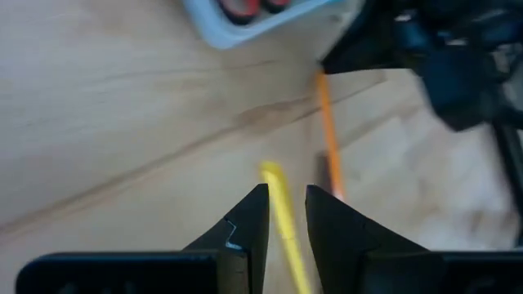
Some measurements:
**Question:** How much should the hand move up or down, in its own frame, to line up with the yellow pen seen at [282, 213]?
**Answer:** 6.4 centimeters down

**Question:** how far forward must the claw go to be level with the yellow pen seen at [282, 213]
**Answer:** 8.4 centimeters

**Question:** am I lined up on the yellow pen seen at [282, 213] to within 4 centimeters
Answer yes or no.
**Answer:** No

